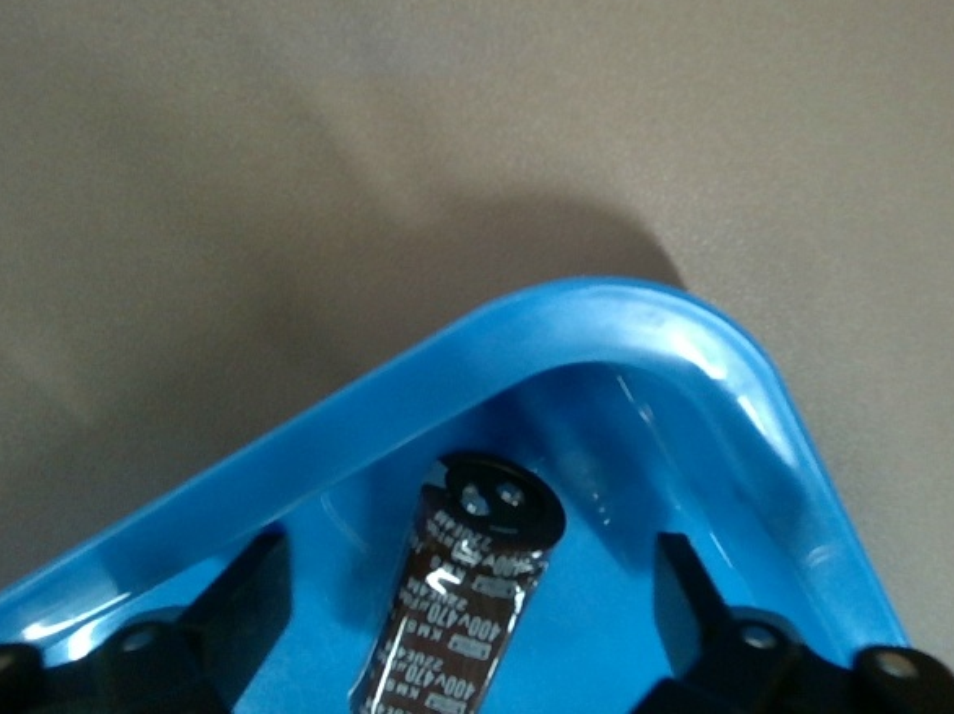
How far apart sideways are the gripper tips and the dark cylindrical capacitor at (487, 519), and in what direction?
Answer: right by 0.006 m
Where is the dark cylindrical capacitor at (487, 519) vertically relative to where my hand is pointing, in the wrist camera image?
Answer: up by 0.030 m
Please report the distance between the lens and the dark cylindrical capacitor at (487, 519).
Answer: 0.120 m
